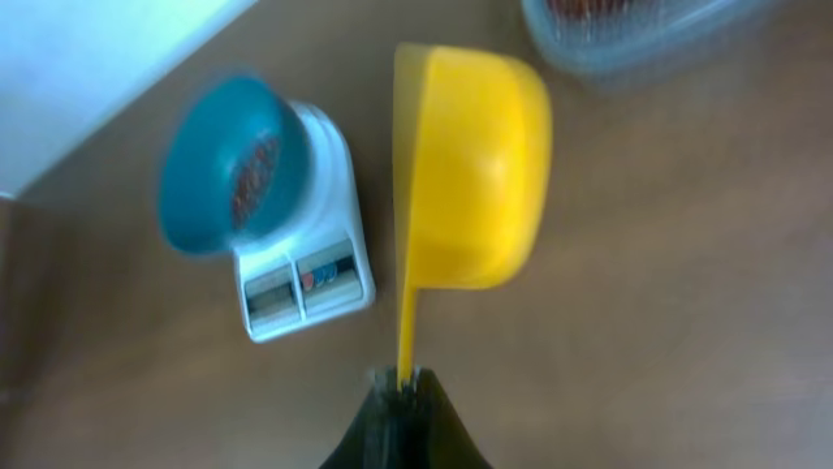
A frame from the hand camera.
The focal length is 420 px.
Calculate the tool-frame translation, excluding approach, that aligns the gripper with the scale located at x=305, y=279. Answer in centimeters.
Go 10.3 cm left and 13.3 cm down.
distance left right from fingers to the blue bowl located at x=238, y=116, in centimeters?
It comes to 18.1 cm left.
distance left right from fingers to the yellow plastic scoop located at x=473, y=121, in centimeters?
It comes to 1.4 cm right.
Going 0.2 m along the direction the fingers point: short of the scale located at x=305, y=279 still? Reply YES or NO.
YES
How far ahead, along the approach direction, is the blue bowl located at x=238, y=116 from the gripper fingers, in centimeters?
About 36.9 cm along the axis.
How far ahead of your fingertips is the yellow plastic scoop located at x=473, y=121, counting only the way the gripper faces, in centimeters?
3.0 cm.
